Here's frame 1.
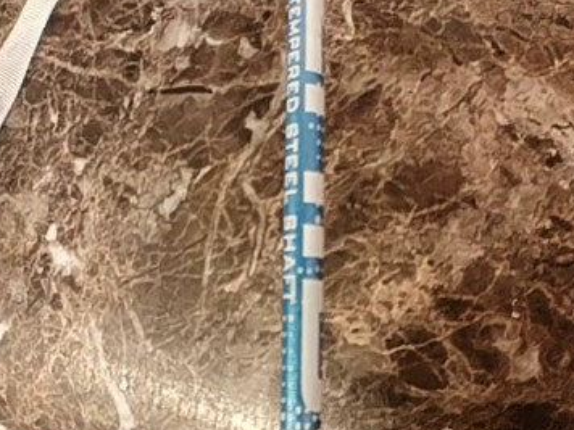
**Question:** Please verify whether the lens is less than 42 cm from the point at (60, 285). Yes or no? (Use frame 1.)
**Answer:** yes

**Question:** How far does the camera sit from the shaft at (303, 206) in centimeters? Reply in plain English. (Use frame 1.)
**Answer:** Somewhere near 9.3 cm.

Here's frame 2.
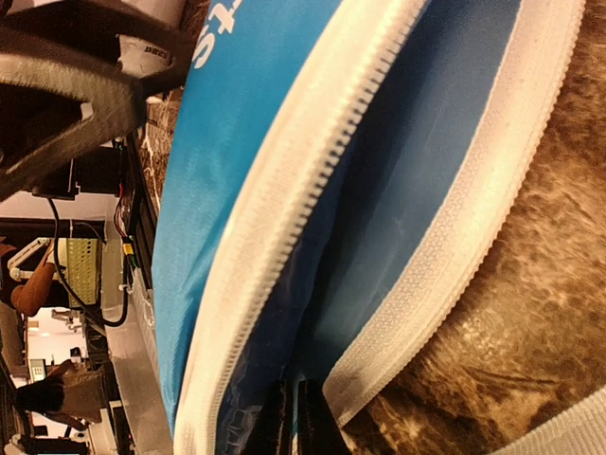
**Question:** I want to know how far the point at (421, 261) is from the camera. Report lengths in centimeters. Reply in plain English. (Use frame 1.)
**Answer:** Its depth is about 13.9 cm.

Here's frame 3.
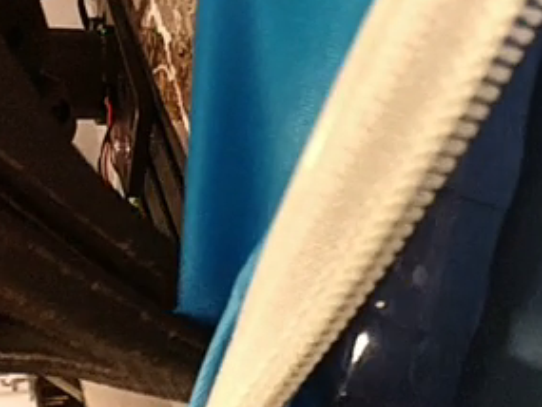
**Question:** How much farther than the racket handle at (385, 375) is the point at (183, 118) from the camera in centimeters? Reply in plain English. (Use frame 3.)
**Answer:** 22.1 cm, approximately.

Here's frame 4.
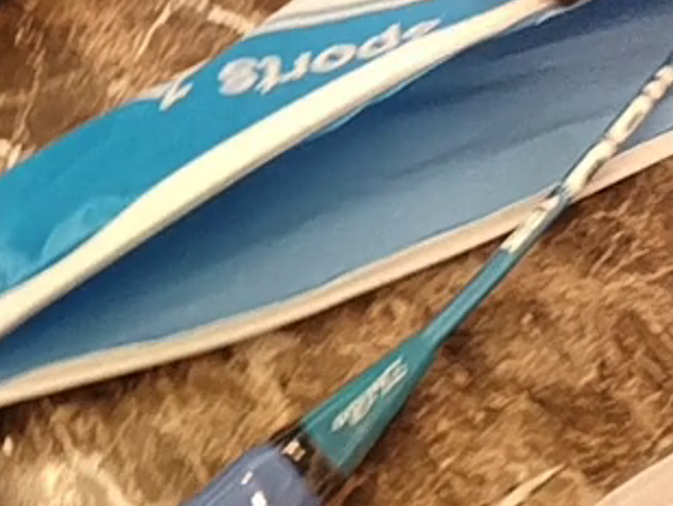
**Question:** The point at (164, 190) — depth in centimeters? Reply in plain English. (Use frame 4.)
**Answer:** Its depth is about 19.8 cm.

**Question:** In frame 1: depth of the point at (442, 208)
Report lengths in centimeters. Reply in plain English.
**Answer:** It's about 13.8 cm away.

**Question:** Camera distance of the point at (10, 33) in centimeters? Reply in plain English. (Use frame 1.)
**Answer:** Around 18.4 cm.

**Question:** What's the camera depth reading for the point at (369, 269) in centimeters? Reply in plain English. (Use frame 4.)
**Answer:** Approximately 23.0 cm.

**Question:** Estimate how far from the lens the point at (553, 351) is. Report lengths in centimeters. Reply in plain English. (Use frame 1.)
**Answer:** Estimated at 12.8 cm.

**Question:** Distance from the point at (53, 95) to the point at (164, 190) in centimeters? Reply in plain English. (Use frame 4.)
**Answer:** approx 15.0 cm

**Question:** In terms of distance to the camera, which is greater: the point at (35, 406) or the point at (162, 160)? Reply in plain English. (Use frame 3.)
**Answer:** That's the point at (35, 406).

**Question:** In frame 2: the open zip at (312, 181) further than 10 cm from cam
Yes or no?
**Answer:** no

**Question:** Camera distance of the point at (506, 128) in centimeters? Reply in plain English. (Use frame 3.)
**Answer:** It's about 7.8 cm away.

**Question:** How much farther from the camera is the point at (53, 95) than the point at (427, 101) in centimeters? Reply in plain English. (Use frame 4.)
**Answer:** The gap is 4.9 cm.

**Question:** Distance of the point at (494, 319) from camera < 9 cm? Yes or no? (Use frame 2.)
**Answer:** yes

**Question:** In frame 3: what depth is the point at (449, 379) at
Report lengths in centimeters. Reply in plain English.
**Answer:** It's 8.6 cm away.

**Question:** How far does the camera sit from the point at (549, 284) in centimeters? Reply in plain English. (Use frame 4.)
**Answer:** The camera is 22.7 cm from the point at (549, 284).

